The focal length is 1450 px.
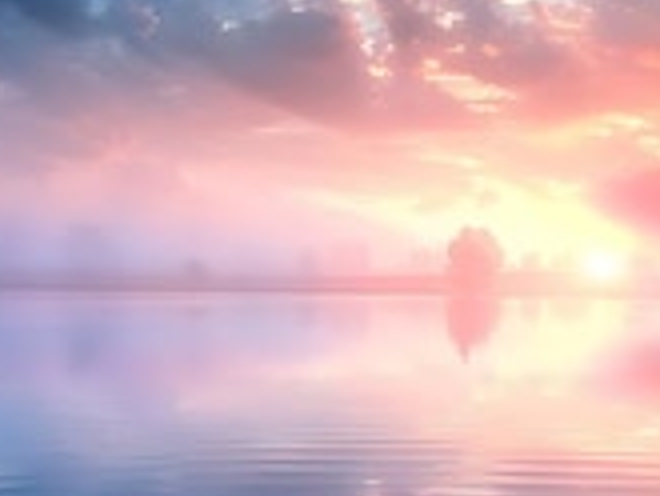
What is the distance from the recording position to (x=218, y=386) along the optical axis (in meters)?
51.5

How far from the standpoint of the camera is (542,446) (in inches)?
1376

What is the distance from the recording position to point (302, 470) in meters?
30.8

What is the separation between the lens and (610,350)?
257ft

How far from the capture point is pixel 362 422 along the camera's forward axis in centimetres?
3999

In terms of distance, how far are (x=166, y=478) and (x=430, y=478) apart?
5.39 m

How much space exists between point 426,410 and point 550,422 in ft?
14.8

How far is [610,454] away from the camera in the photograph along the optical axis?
33.4m

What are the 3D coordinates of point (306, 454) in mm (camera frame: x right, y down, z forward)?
(-533, 4749, 33386)

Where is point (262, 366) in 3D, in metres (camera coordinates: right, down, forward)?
(-2.86, 5.04, 61.92)

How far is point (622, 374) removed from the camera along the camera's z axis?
5865cm

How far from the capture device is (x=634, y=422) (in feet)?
131

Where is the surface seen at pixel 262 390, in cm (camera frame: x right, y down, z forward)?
(-231, 490, 5004)

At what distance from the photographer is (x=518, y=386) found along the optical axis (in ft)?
172
